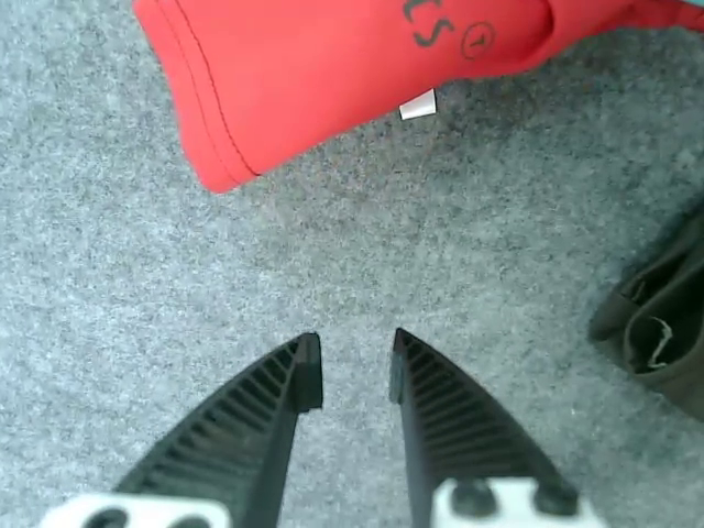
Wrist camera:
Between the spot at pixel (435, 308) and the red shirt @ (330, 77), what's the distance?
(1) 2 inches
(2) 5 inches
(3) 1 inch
2
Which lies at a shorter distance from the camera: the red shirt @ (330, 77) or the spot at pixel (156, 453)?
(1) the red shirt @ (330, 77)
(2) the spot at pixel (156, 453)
2
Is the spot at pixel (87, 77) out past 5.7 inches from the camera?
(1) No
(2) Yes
2
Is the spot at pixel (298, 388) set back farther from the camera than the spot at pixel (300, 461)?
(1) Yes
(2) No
2
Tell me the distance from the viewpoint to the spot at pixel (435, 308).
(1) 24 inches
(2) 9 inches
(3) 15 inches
2
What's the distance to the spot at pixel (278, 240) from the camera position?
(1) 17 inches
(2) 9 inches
2
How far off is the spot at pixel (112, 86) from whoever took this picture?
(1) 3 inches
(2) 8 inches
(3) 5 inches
2
